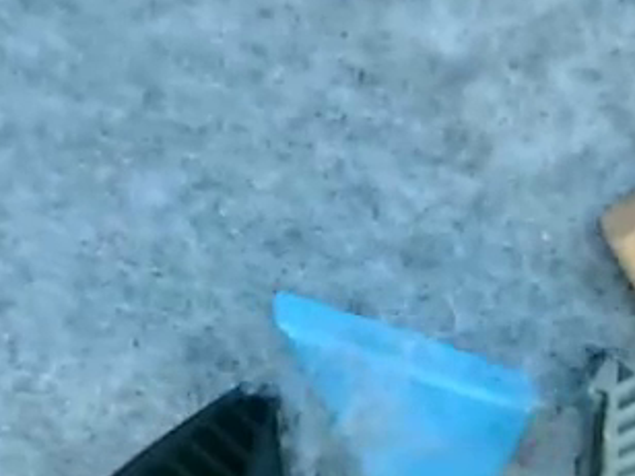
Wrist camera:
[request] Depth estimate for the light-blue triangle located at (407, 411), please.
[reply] Close to 116 mm.
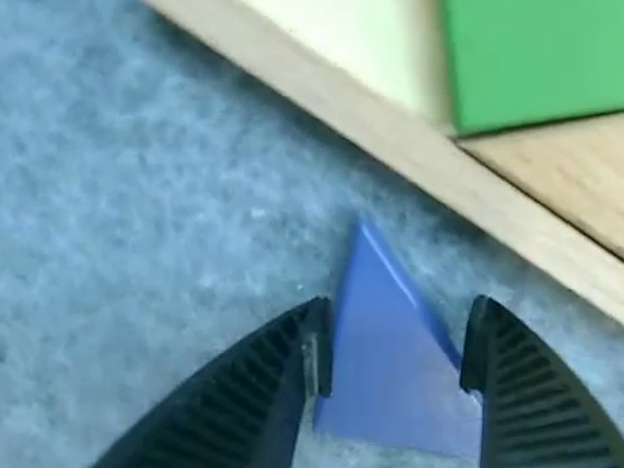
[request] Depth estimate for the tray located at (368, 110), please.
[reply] Close to 102 mm.
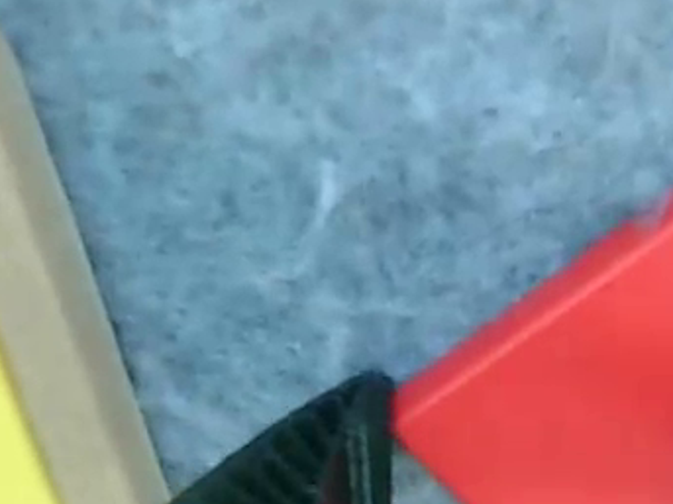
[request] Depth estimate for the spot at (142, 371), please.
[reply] Close to 120 mm.
